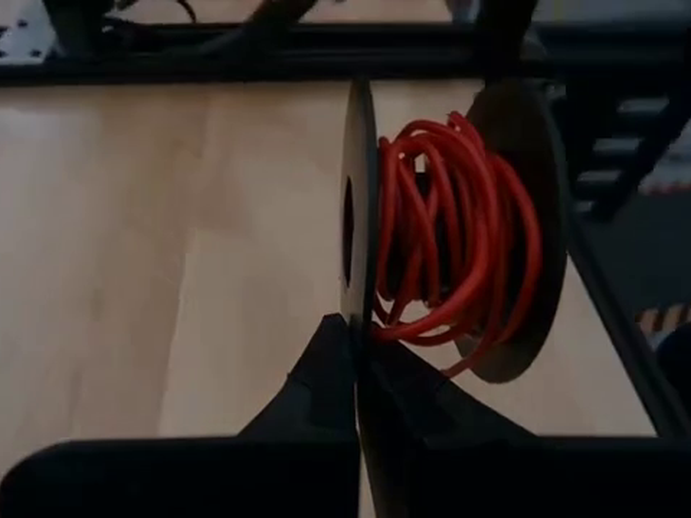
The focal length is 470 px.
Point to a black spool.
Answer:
(354, 216)

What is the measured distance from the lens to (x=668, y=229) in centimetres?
147.0

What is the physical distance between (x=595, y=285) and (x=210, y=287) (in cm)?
24.3

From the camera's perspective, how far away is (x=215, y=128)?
0.378 m

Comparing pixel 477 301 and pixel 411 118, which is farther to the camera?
pixel 411 118

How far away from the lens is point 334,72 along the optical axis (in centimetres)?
42.3

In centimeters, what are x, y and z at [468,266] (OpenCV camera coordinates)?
(2.6, 0.2, 10.0)

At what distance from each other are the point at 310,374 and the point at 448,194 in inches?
1.97

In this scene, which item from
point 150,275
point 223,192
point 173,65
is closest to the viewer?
point 150,275

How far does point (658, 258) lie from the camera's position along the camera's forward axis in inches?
54.64

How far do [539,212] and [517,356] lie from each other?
0.031m

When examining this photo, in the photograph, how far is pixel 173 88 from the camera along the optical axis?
0.408 meters

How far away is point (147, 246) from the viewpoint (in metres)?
0.299

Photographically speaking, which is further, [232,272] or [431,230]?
[232,272]

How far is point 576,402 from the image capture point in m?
0.257

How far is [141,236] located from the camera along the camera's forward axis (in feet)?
0.995

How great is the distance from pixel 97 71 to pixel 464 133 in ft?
1.317

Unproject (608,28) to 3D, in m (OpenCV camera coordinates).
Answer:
(0.259, -0.228, 0.475)
